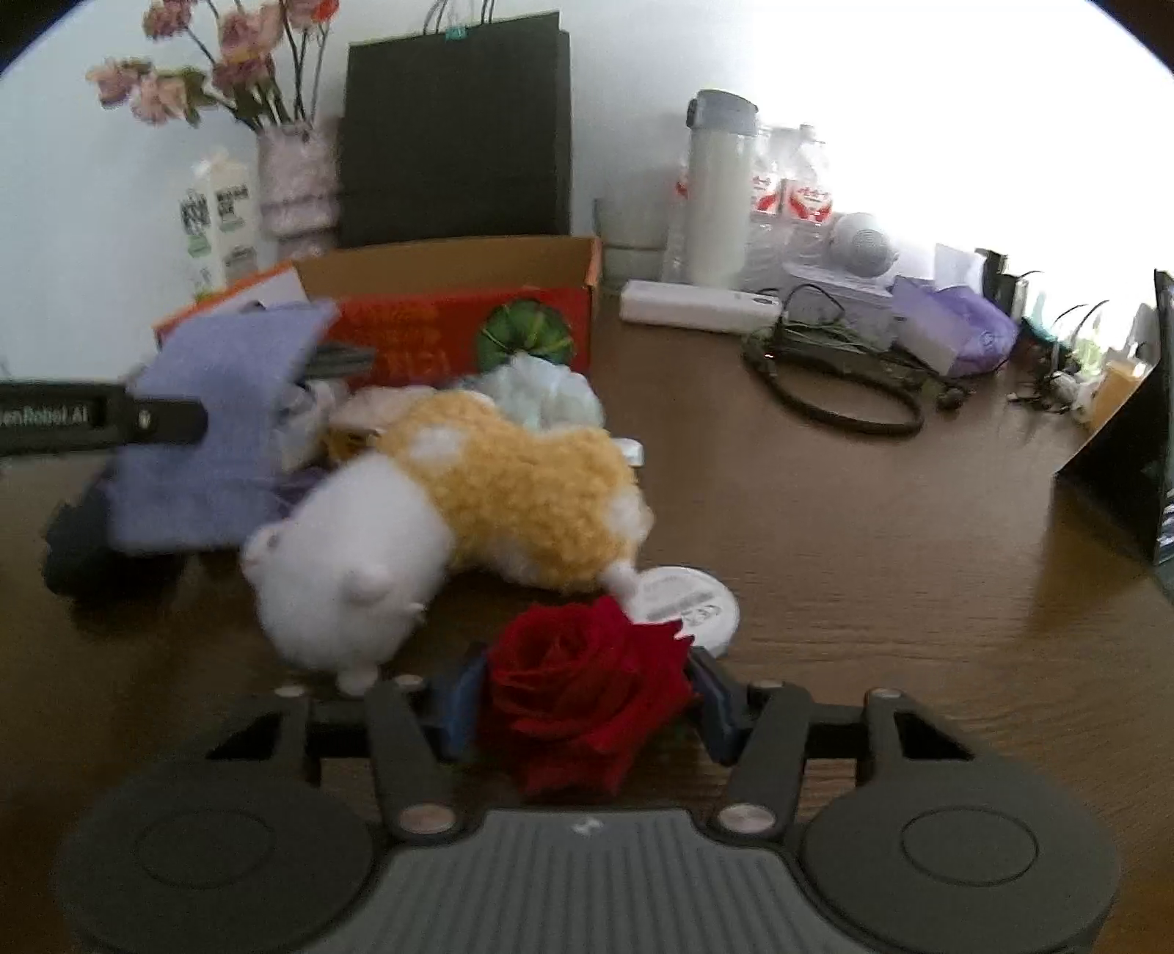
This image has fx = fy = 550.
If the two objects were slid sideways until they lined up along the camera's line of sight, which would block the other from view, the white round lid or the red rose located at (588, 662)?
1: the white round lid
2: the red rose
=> 2
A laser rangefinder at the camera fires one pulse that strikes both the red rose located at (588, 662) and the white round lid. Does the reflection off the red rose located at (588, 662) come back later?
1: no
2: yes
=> 1
